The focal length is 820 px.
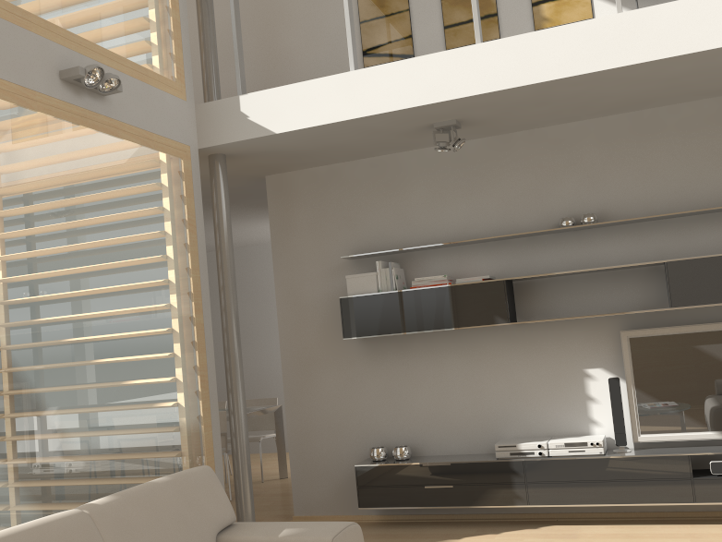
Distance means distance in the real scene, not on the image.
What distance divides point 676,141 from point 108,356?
384cm

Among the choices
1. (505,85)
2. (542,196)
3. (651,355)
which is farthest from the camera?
(542,196)

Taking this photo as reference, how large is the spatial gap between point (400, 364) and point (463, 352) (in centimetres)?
48

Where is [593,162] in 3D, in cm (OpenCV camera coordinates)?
(159, -74, 564)

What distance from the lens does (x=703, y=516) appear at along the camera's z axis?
5.29 meters

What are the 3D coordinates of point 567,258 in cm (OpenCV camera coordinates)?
(142, -9, 567)

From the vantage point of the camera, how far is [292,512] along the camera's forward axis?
21.7 feet

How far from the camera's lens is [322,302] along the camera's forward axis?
20.6 feet

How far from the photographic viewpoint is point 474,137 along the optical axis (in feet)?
19.2

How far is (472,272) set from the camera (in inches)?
232

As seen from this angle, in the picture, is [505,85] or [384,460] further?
[384,460]

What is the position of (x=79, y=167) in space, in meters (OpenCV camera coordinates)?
(-1.47, -0.54, 4.26)

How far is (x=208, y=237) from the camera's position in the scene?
31.5 ft

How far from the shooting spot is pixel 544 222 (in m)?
5.73

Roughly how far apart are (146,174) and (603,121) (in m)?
3.07

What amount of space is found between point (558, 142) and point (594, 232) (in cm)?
67

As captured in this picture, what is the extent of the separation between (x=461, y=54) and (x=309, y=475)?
331cm

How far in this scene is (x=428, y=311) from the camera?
5673 mm

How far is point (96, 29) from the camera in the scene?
179 inches

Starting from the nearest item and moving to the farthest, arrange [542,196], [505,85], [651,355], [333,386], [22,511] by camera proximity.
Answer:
[22,511] → [505,85] → [651,355] → [542,196] → [333,386]

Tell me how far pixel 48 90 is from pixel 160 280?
1.27 meters

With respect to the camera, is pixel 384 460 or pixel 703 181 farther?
pixel 384 460

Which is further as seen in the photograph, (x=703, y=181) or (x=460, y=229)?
(x=460, y=229)
